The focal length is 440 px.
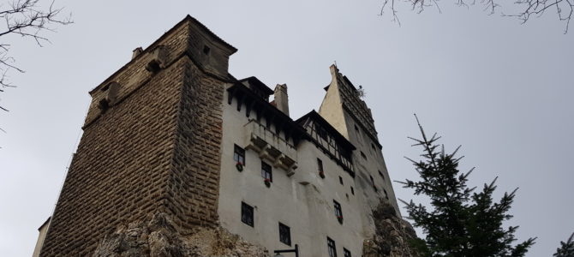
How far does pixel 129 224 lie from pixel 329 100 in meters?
20.6

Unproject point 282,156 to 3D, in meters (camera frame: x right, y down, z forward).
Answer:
(-0.20, 1.19, 18.84)

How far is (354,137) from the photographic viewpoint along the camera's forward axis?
28.9 m

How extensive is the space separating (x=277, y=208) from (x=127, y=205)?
5.70 metres

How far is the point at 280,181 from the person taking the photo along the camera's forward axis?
18.7 metres

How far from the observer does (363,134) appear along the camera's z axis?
31312 millimetres

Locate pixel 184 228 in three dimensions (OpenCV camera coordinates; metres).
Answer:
(-3.07, 2.99, 13.21)

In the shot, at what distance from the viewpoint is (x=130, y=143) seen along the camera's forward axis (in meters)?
16.6

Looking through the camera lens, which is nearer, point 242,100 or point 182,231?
point 182,231

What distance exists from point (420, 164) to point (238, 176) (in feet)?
21.4

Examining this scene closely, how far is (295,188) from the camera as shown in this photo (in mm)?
19328

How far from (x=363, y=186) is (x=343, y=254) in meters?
6.88

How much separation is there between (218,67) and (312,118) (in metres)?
6.57

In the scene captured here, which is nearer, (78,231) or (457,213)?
(457,213)

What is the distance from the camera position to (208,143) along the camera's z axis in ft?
53.1

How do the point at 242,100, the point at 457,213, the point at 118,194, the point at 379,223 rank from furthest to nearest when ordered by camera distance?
the point at 379,223 → the point at 242,100 → the point at 118,194 → the point at 457,213

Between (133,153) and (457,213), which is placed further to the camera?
(133,153)

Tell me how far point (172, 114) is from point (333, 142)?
11355 millimetres

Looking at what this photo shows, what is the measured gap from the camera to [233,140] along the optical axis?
57.2 feet

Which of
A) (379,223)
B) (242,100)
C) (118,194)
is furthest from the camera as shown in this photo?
(379,223)

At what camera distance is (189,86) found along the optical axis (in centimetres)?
1720

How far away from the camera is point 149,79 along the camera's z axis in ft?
61.6

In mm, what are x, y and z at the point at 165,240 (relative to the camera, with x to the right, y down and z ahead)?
(-3327, 3068, 12086)
